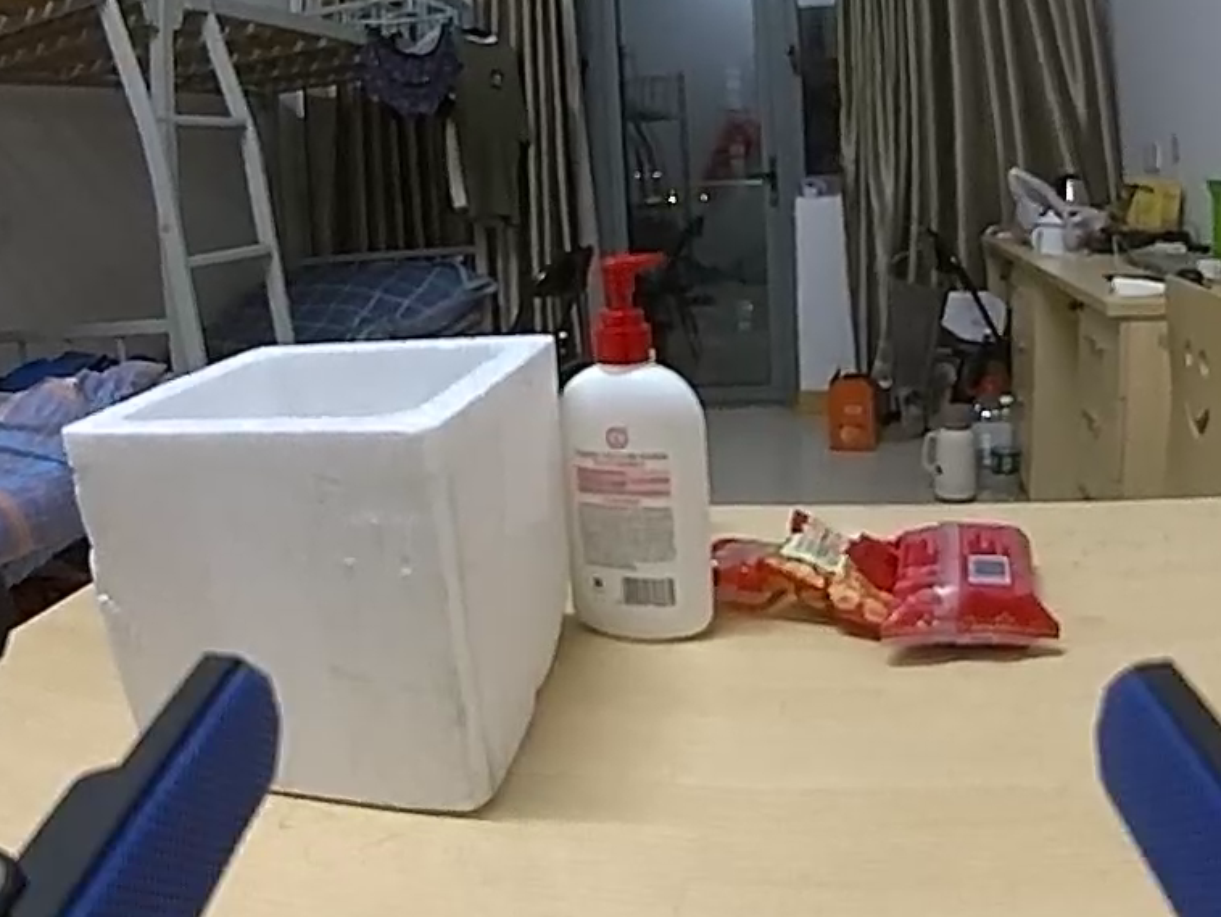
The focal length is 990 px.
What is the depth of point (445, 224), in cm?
397.8
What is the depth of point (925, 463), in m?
3.23
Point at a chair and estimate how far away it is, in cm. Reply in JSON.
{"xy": [1208, 398], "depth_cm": 105.2}
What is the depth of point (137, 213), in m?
3.03
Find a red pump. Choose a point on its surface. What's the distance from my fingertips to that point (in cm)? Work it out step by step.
Where the fingertips would meet: pixel (694, 654), depth: about 12.9 cm
Red pump: pixel (622, 327), depth: about 48.8 cm
Ahead = object depth - fingertip depth = 48.8 - 12.9 = 35.9 cm
Right of the fingertips: about -3.3 cm
Down from the fingertips: about -6.3 cm
Distance = sqrt(ahead^2 + right^2 + down^2) = sqrt(35.9^2 + (-3.3)^2 + (-6.3)^2) = 36.6 cm
